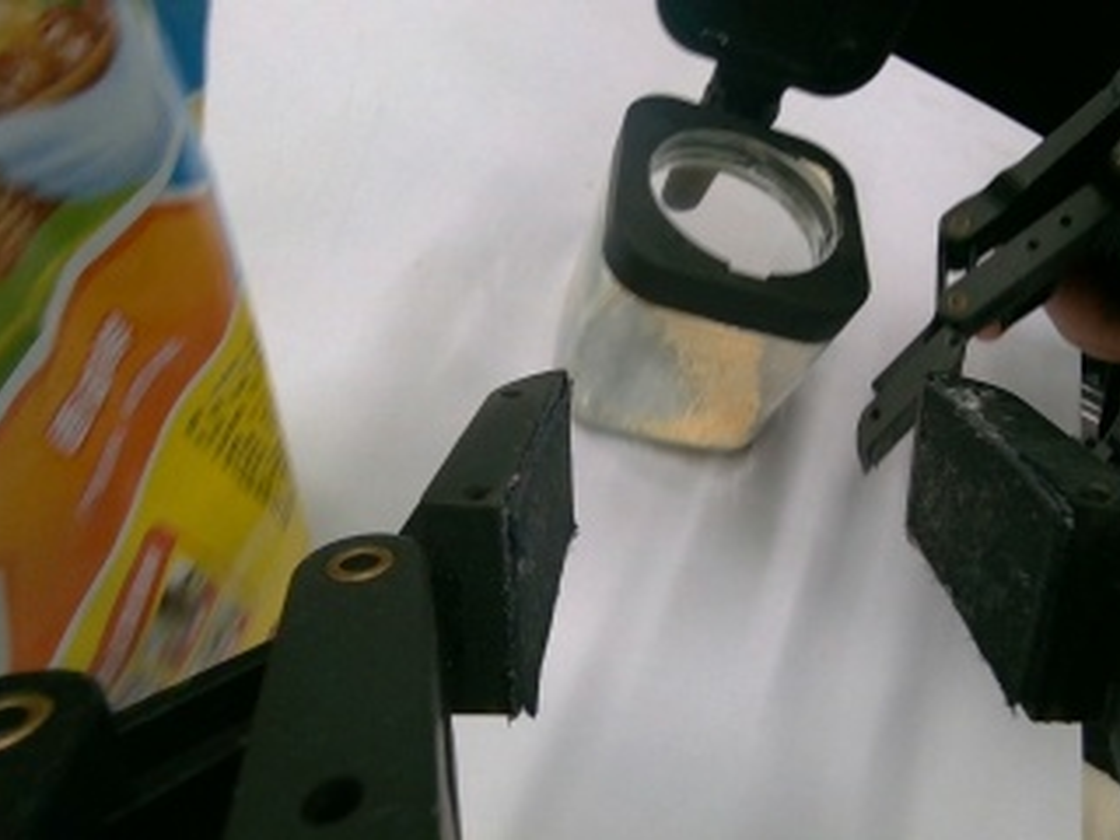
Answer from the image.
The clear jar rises 8 centimetres from the table.
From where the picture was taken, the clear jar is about 19 centimetres away.
